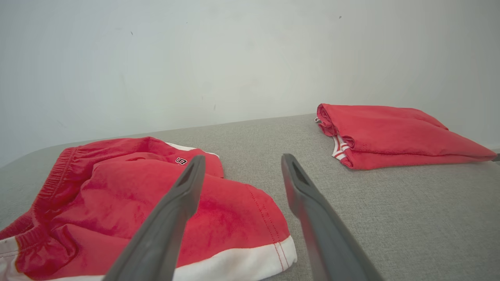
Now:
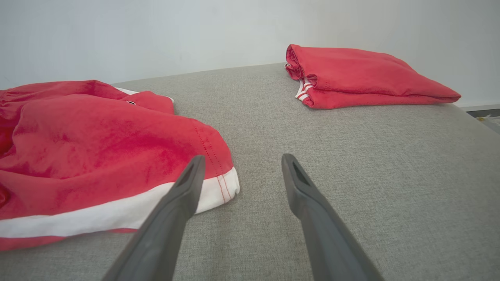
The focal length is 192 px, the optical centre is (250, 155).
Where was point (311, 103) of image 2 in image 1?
[349, 164]
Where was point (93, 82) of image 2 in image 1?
[149, 138]
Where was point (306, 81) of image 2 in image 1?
[341, 140]
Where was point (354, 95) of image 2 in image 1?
[391, 155]
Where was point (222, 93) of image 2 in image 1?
[261, 149]
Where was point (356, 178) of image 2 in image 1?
[406, 247]
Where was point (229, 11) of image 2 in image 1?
[260, 69]
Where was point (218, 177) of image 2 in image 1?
[275, 244]
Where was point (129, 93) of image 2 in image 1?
[178, 148]
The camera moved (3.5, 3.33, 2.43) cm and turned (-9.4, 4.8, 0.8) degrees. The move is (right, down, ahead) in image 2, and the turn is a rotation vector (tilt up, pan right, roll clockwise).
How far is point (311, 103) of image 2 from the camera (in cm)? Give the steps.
Match in image 1: (349, 164)
Lens distortion: small
With the camera's turn undone = (349, 164) rotated by (9.4, -4.8, -0.8) degrees = (330, 131)
Shift in y = 131 - 103 = 28 px
Pixels from centre = 131 - 155 = -24 px
Depth = (focal length * move down - pixels from centre * move ahead) / shift = (192 * 3.33 - (-24) * 2.43) / 28 = (639.36 - (-58.32)) / 28 = 697.68 / 28 = 24.9 cm
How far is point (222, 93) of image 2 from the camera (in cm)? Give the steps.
Match in image 1: (261, 149)
Lens distortion: small
With the camera's turn undone = (261, 149) rotated by (9.4, -4.8, -0.8) degrees = (245, 117)
Shift in y = 117 - 93 = 24 px
Pixels from centre = 117 - 155 = -38 px
Depth = (focal length * move down - pixels from centre * move ahead) / shift = (192 * 3.33 - (-38) * 2.43) / 24 = (639.36 - (-92.34)) / 24 = 731.7 / 24 = 30.5 cm
